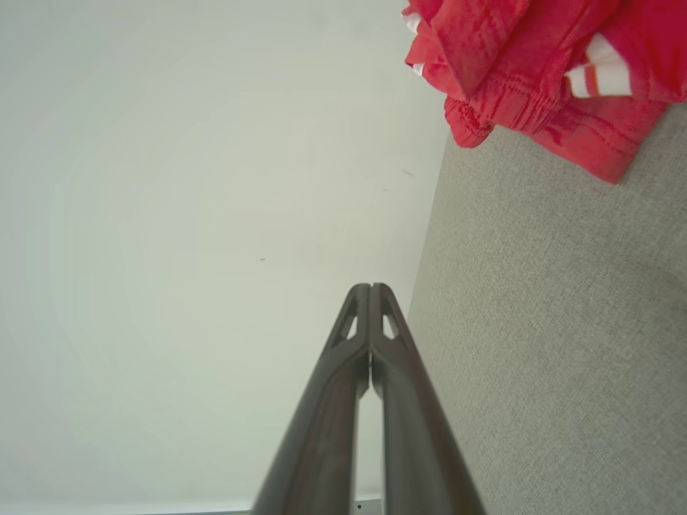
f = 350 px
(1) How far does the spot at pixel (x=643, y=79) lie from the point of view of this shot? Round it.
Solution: 9 cm
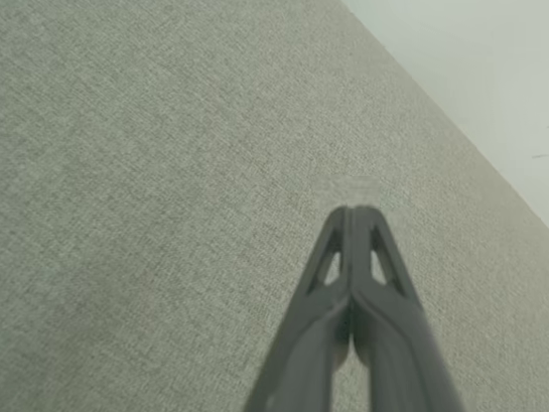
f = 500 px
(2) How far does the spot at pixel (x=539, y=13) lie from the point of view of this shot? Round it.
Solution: 49 cm
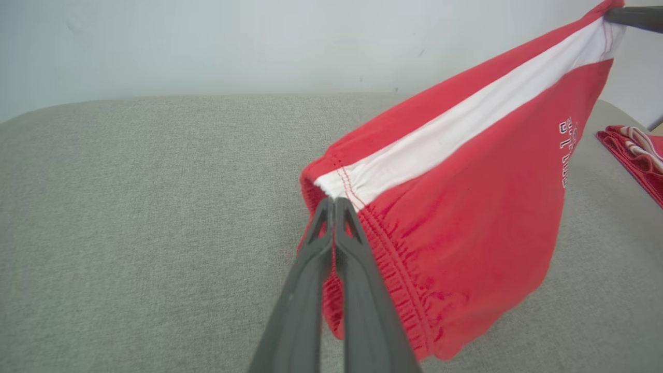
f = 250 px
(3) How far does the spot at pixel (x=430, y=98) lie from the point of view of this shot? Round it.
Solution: 13 cm
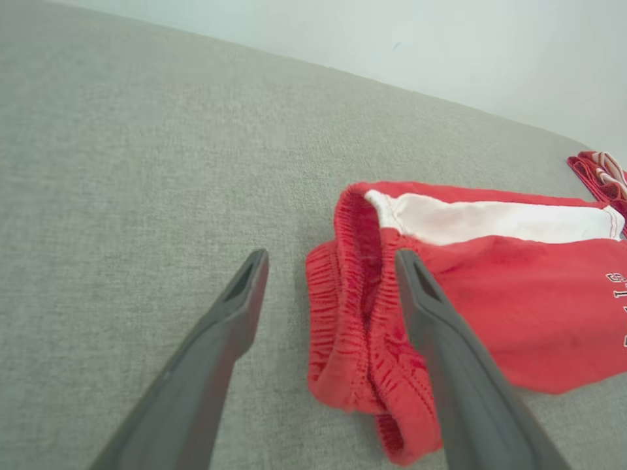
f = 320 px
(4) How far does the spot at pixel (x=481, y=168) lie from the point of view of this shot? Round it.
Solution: 29 cm
